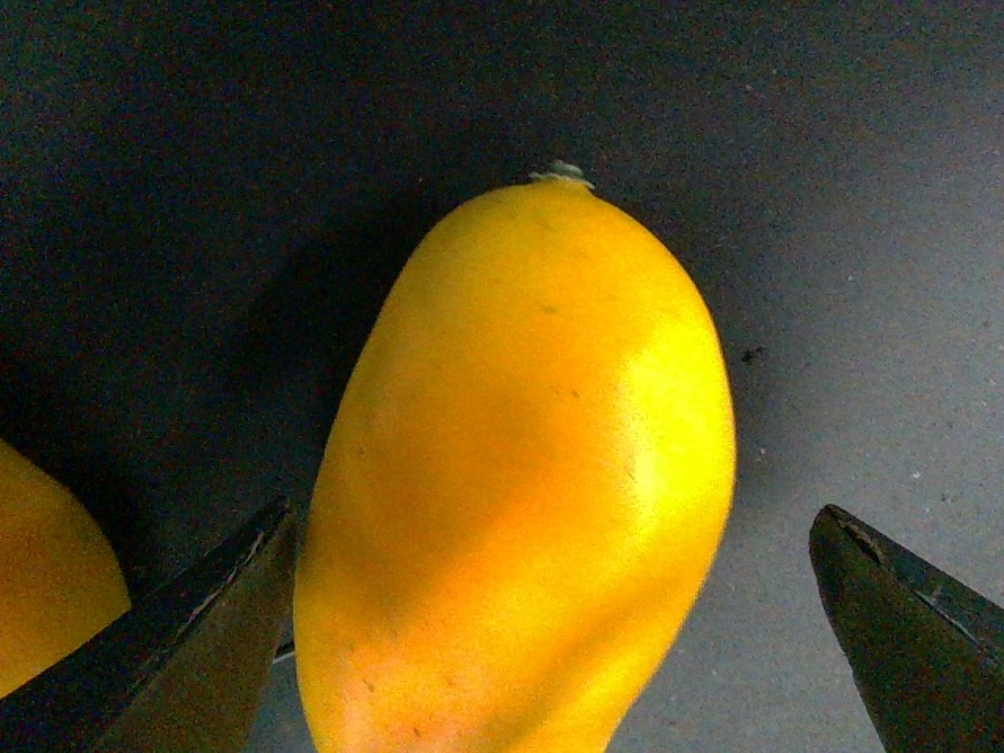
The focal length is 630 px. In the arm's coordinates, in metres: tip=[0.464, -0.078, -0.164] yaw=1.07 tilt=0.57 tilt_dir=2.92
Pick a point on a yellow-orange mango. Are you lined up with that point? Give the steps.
Yellow-orange mango: pixel (518, 455)
Going straight down, the gripper lands at: (551, 524)
Gap right in the picture ≈ -0.001 m
Gap up in the picture ≈ 0.013 m
Picture right, in the arm's axes = (cos(yaw), sin(yaw)) = (cos(1.07), sin(1.07)) = (0.480, 0.877)
Picture up, in the arm's axes = (-sin(yaw), cos(yaw)) = (-0.877, 0.480)
Move = gap right × picture right + gap up × picture up = -0.001 × (0.480, 0.877) + 0.013 × (-0.877, 0.480) = (-0.012, 0.005) m
New position = tip + move = (0.464, -0.078) + (-0.012, 0.005) = (0.452, -0.073) m
Distance to move = √((-0.012)² + 0.005²) = 0.013 m
Lined up (within 0.02 m)? 0.013 < 0.02, so yes
